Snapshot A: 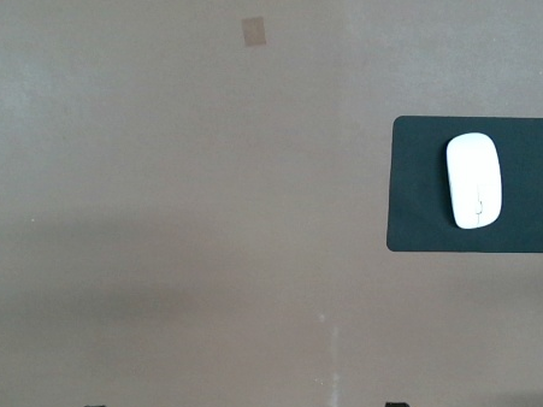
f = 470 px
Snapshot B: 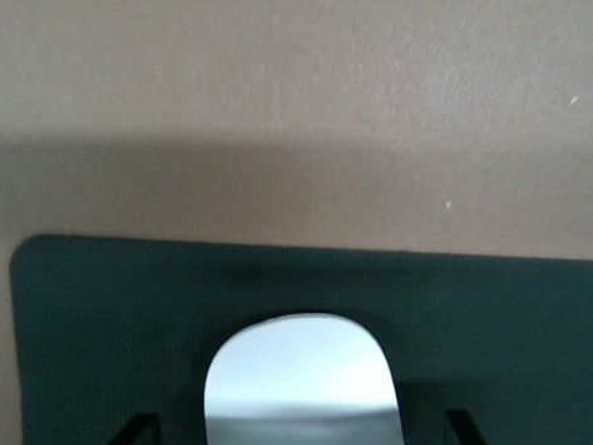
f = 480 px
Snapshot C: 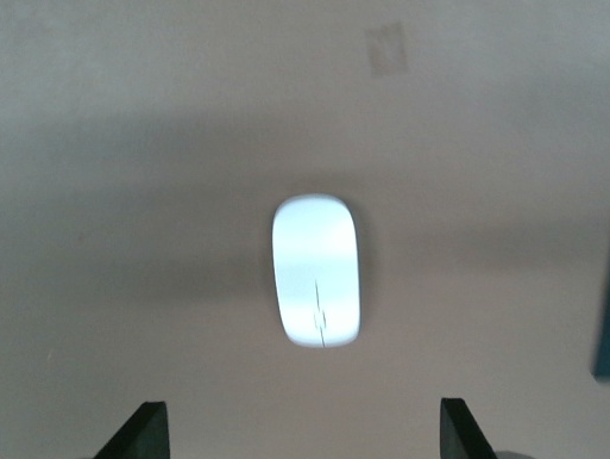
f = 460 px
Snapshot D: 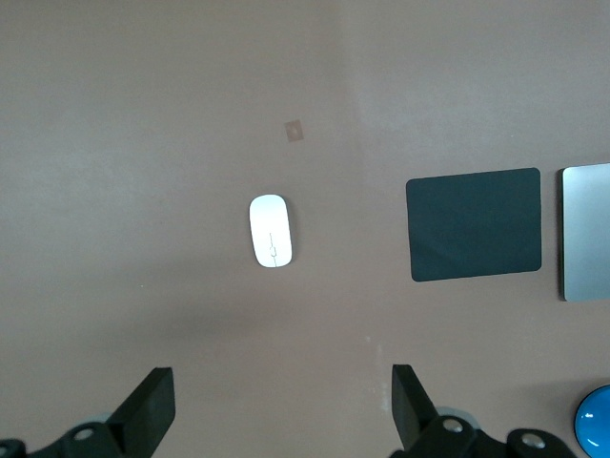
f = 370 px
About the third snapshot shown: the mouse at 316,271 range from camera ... 12.7 in.
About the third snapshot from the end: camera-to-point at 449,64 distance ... 5.4 in.
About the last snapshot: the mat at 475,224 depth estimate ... 22.4 in.
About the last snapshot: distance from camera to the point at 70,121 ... 22.0 in.
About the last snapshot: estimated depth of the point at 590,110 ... 21.5 in.
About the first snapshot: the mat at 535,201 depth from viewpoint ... 21.9 in.
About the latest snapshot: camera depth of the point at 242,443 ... 24.4 in.
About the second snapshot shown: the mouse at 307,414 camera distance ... 5.6 in.
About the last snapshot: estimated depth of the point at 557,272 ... 22.7 in.
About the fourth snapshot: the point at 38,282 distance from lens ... 23.2 in.
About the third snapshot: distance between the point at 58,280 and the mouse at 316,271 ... 7.7 in.
